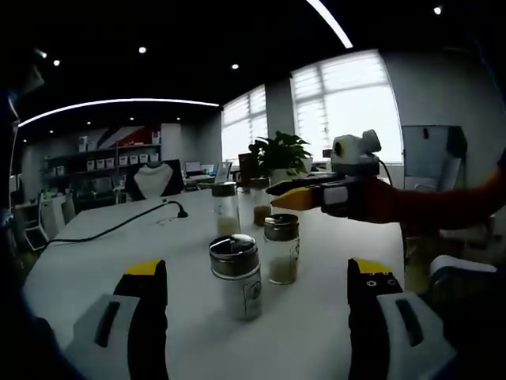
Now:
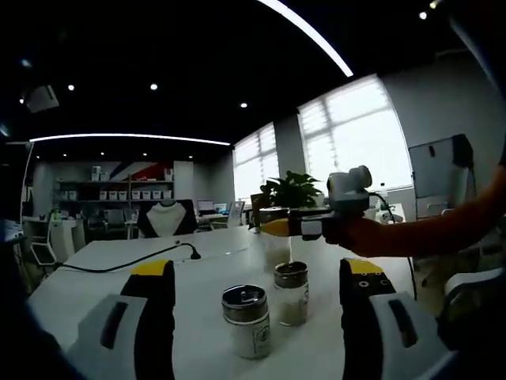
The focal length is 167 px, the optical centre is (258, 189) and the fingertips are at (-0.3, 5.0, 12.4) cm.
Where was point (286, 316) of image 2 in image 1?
[277, 273]
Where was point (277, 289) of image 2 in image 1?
[268, 242]
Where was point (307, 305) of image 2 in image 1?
[297, 262]
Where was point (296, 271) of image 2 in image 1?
[287, 222]
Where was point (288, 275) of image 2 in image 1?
[279, 225]
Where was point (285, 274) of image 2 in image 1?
[276, 224]
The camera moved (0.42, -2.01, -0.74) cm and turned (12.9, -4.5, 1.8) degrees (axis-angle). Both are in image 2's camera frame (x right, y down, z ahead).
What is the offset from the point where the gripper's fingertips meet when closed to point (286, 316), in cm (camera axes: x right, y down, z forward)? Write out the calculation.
Match in image 1: (277, 273)
Lens distortion: too large to triangulate
Depth by eye ≈ 17.1 cm
Right of the camera ≈ 3.7 cm
Down from the camera ≈ 16.8 cm
From the fingertips = (right, down, depth) - fingertips = (3.7, 16.8, 17.1) - (-0.3, 5.0, 12.4) = (4.0, 11.8, 4.7) cm
If I closed now, would that point be between the fingertips? no
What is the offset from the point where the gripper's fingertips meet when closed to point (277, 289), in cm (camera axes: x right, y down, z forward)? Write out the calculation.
Match in image 1: (268, 242)
Lens distortion: too large to triangulate
Depth by eye ≈ 18.2 cm
Right of the camera ≈ 2.4 cm
Down from the camera ≈ 12.6 cm
From the fingertips = (right, down, depth) - fingertips = (2.4, 12.6, 18.2) - (-0.3, 5.0, 12.4) = (2.7, 7.6, 5.8) cm
If I closed now, would that point be between the fingertips? no
